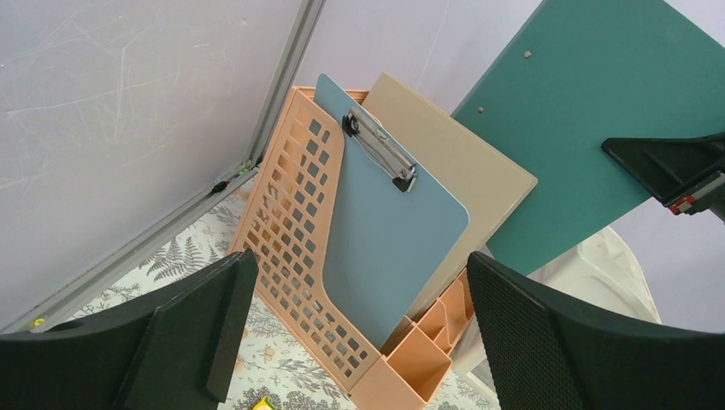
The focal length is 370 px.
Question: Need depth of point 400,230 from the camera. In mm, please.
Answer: Maybe 343mm.

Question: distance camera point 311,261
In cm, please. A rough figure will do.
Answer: Maybe 44cm.

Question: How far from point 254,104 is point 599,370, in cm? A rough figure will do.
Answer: It's about 69cm.

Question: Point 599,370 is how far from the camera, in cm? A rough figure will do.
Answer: 6cm.

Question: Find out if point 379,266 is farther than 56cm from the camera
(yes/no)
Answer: no

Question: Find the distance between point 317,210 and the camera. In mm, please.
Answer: It's roughly 413mm from the lens.

